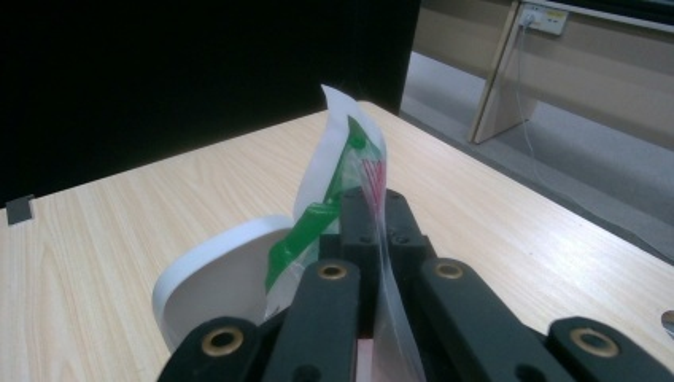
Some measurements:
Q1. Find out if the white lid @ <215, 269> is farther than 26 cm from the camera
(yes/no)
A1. no

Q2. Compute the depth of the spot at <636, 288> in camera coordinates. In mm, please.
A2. It's about 355 mm away.

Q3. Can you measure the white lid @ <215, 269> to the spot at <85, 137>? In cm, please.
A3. That's roughly 60.0 cm.

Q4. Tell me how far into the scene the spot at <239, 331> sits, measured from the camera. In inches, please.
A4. The depth is 2.3 in.

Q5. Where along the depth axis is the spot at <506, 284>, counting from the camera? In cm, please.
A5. Its depth is about 35.0 cm.

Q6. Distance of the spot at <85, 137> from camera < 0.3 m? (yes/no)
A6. no

